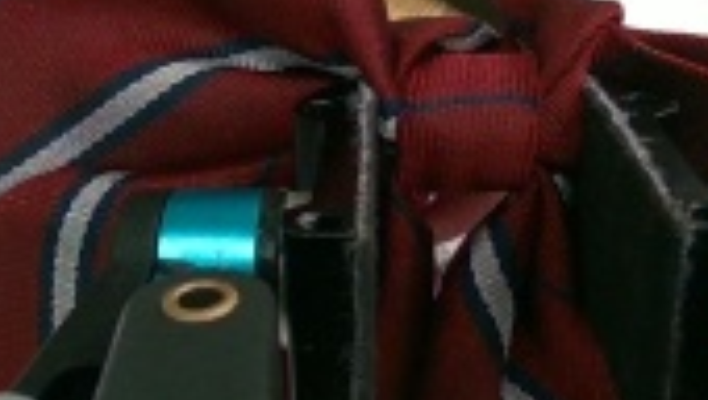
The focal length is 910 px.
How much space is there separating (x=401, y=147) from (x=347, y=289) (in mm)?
26

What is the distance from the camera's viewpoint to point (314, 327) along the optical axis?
77mm

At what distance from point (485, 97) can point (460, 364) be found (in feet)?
0.094

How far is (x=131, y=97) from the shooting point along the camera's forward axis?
107 mm

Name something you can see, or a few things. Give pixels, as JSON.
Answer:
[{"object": "striped bow tie", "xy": [189, 39]}]

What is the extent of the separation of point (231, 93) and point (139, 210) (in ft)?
0.082

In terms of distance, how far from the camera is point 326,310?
76 millimetres

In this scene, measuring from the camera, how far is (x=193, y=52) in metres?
0.109

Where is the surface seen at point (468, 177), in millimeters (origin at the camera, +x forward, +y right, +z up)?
(98, 12, 3)

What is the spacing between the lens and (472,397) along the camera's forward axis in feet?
0.315

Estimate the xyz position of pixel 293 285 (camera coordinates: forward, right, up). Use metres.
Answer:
(0.076, -0.005, -0.007)

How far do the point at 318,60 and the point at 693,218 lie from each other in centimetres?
4.9

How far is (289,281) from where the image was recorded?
7.6cm

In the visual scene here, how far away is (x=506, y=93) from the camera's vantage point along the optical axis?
0.100m

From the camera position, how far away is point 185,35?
0.109 metres
